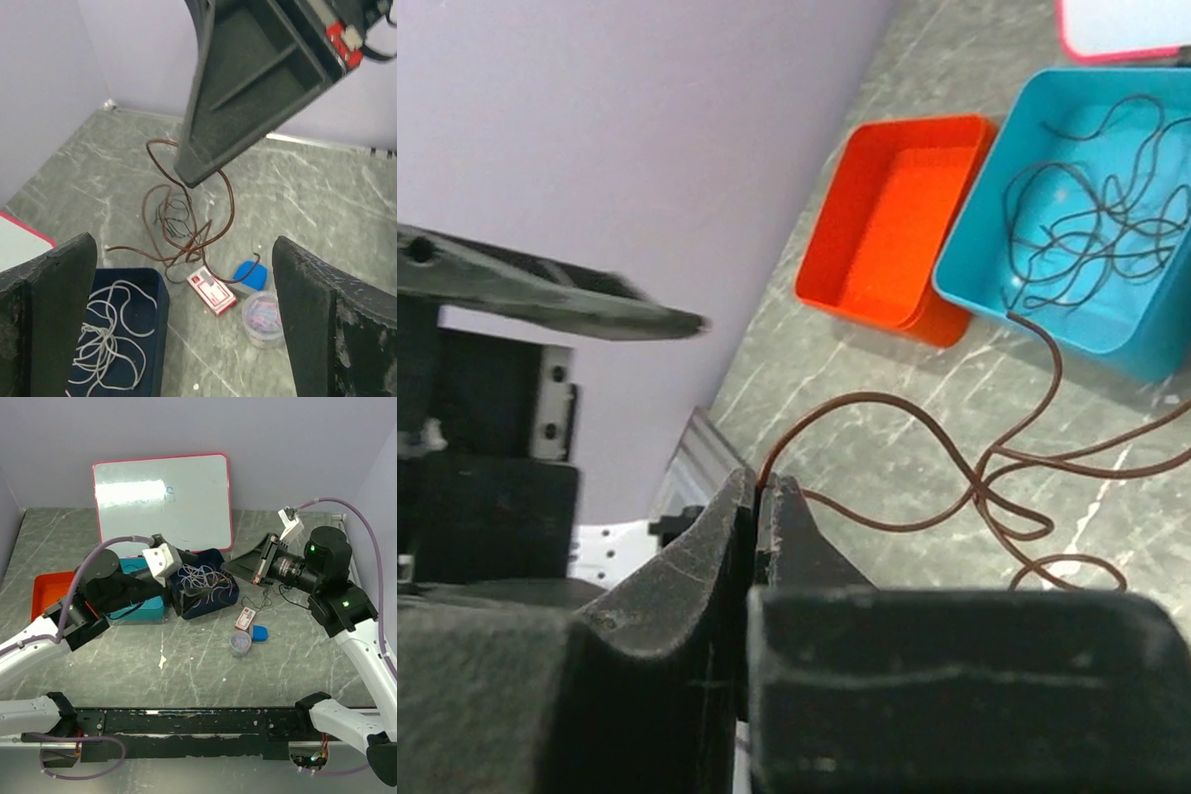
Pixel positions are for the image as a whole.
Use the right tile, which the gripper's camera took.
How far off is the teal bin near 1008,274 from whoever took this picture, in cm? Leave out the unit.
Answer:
57.6
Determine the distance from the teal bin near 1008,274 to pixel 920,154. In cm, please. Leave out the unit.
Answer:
19.2
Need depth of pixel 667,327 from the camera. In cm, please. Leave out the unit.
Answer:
18.7
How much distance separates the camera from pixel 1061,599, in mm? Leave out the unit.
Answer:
34
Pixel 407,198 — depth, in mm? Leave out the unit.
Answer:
680
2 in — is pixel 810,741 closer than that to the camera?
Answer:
yes
